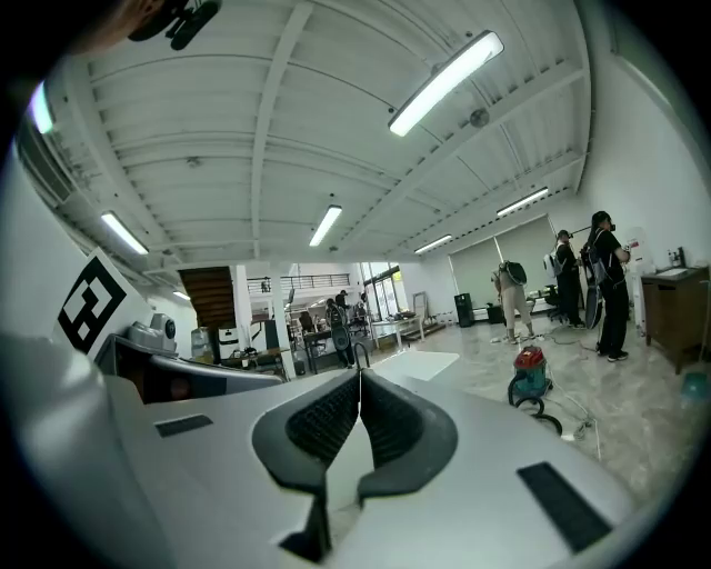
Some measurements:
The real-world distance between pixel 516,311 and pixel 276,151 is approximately 420 centimetres.
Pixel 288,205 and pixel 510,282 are 390 centimetres apart.
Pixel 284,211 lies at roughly 251 centimetres from the camera.
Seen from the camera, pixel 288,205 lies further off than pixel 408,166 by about 35 centimetres.
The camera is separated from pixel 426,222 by 387 centimetres.
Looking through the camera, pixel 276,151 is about 144 centimetres away.
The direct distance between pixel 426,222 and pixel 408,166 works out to 209 centimetres.
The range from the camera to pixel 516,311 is 229 centimetres.
